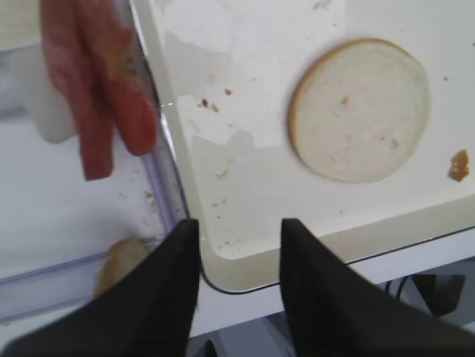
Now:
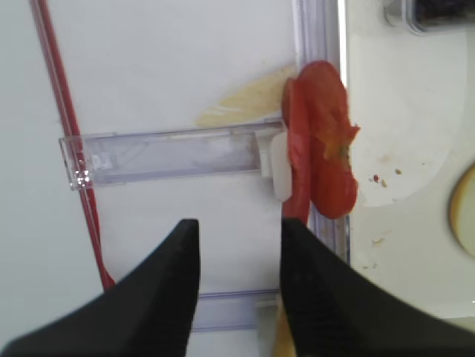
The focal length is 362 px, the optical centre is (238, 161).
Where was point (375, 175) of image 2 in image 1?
[203, 100]
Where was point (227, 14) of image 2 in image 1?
out of view
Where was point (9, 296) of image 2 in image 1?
out of view
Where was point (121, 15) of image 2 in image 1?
out of view
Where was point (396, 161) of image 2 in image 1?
[224, 79]
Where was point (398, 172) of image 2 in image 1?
[228, 92]
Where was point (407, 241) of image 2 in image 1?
[253, 169]
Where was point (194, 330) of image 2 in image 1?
[30, 314]
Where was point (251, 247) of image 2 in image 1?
[74, 207]
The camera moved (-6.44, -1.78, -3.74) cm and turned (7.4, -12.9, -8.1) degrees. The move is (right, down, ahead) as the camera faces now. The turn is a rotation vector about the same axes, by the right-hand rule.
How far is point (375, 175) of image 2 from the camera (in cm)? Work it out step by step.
In image 1: (203, 100)
Lens distortion: small
Corrected for the turn = (203, 100) rotated by (-7.4, 12.9, 8.1) degrees = (290, 149)
Shift in x = 290 − 375 = -85 px
Pixels from centre = 290 − 238 = 52 px
Depth = (focal length × move right − pixels from centre × move ahead) / shift = (362 × (-6.44) − 52 × (-3.74)) / (-85) = (-2331.28 − (-194.48)) / (-85) = -2136.8 / (-85) = 25.1 cm
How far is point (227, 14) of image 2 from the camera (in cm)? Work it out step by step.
In image 1: out of view, so can't triangulate
Estimated depth ≈ 22.9 cm
